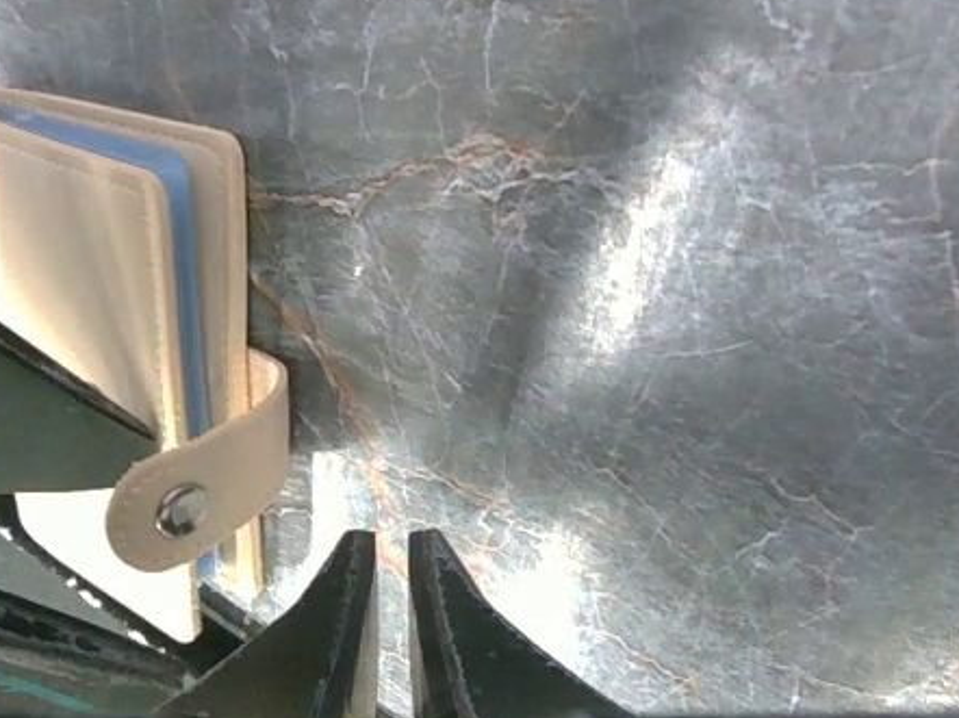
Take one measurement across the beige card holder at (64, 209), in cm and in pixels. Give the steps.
Real size ≈ 11.8 cm
Opposite edges: (85, 103), (190, 637)
Size in the image = √((190 − 85)² + (637 − 103)²) = 544 px
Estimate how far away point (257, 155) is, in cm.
16.6
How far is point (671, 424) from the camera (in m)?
0.136
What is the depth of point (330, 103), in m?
0.152
